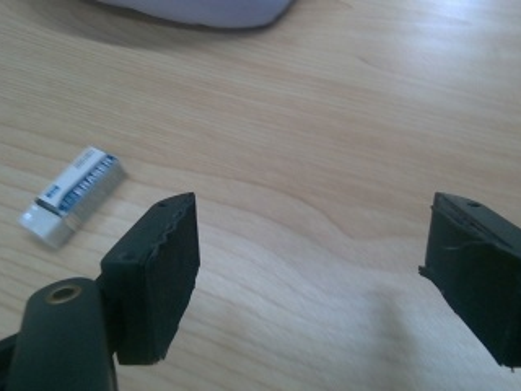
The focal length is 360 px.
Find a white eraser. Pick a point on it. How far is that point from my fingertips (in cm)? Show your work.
Where the fingertips would meet: at (310, 215), depth ≈ 11.2 cm
White eraser: at (65, 202), depth ≈ 14.2 cm
Forward = object depth - fingertip depth = 14.2 - 11.2 = 3.0 cm
Right of the fingertips ≈ -9.7 cm
Down from the fingertips ≈ -0.3 cm
Straight-line distance = sqrt(forward^2 + right^2 + down^2) = sqrt(3.0^2 + (-9.7)^2 + (-0.3)^2) = 10.2 cm
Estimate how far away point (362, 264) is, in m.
0.13
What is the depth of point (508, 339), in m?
0.07
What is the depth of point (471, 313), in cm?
7.6
